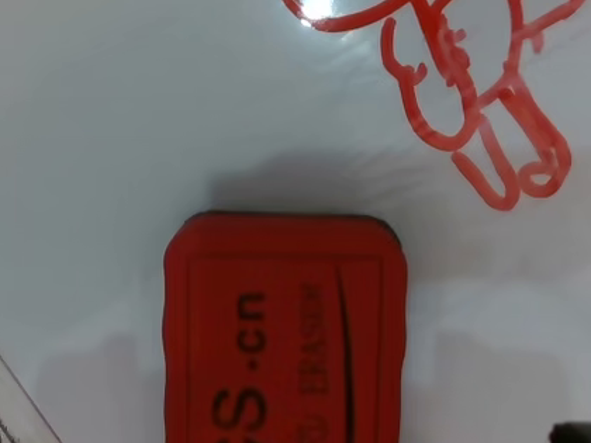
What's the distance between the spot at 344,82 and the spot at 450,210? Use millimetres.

42 mm

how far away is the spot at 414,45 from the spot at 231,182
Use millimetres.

56 mm

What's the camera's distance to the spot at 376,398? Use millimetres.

201 mm

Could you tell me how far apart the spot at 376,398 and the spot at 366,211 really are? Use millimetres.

47 mm

